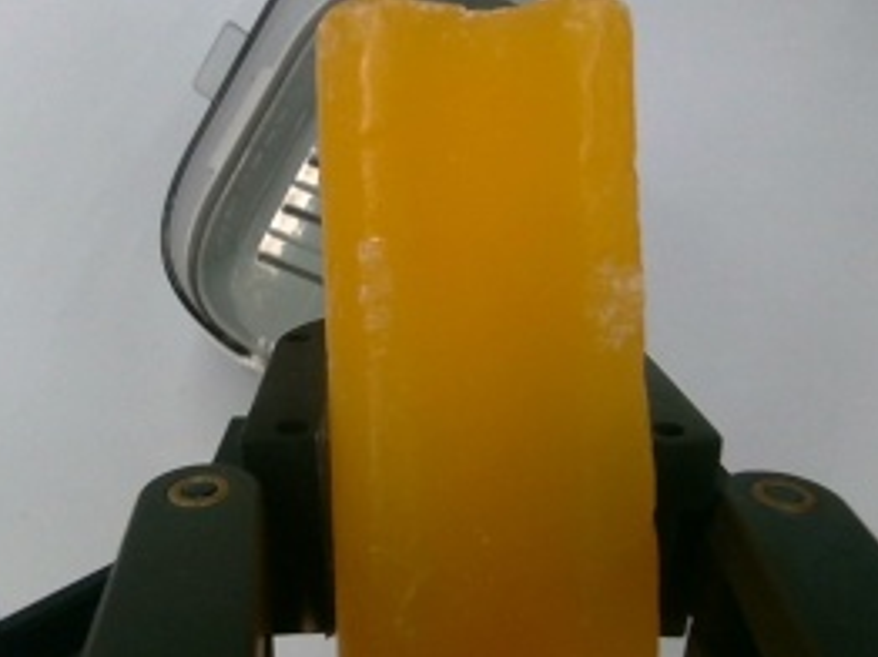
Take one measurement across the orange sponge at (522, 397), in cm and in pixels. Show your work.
Actual span ≈ 3.3 cm
Edge pixels: (330, 404), (644, 394)
Span in pixels = √((644 − 330)² + (404 − 394)²) = 314 px
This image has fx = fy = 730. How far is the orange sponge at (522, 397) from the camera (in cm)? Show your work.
Depth = focal length × actual span ÷ span in pixels = 730 × 3.3 ÷ 314 = 7.7 cm
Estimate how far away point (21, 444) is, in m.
0.240
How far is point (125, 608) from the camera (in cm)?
6.0
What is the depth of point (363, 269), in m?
0.076
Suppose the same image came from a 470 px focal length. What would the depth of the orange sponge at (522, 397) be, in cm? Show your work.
Depth = focal length × actual span ÷ span in pixels = 470 × 3.3 ÷ 314 = 4.9 cm
